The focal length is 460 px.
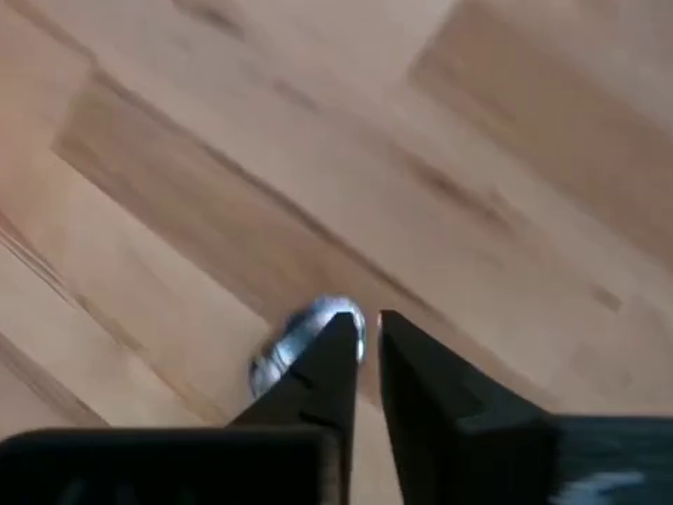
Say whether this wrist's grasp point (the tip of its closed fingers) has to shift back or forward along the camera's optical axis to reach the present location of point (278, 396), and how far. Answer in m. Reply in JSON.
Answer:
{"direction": "back", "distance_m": 0.044}

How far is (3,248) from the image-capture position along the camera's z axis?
19.3cm

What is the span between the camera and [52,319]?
19.4 cm

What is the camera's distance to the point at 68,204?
0.183 m

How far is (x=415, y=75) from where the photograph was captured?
0.148m

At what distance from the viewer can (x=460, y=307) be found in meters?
0.157

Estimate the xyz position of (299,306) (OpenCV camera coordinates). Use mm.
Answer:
(-14, 20, 169)

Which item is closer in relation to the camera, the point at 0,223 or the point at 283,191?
the point at 283,191

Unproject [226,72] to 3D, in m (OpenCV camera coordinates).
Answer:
(-0.039, -0.064, 0.160)

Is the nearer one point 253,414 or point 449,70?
point 253,414

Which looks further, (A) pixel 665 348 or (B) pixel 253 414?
(A) pixel 665 348

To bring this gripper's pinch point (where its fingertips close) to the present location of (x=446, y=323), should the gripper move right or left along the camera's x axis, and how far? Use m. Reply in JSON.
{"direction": "right", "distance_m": 0.031}

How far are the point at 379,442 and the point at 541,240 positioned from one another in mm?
93

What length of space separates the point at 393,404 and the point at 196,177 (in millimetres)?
118

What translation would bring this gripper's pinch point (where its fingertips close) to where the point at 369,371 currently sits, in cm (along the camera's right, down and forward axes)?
(0.5, 2.4, 5.8)

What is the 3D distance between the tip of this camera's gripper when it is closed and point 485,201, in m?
0.068

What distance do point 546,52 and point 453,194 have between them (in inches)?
1.95

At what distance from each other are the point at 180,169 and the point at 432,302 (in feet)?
0.342

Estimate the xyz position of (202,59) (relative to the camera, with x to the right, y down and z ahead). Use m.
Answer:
(-0.048, -0.069, 0.161)

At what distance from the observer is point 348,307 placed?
6.51 inches

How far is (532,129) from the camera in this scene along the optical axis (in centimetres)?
14.3

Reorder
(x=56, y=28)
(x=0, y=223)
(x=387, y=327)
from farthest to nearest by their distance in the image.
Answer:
1. (x=0, y=223)
2. (x=56, y=28)
3. (x=387, y=327)

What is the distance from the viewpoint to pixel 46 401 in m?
0.203

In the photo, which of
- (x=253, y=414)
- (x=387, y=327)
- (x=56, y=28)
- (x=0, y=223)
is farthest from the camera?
(x=0, y=223)

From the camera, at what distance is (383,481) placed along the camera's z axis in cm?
17.5

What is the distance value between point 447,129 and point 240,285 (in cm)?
9.2

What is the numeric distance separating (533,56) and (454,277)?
0.072 m
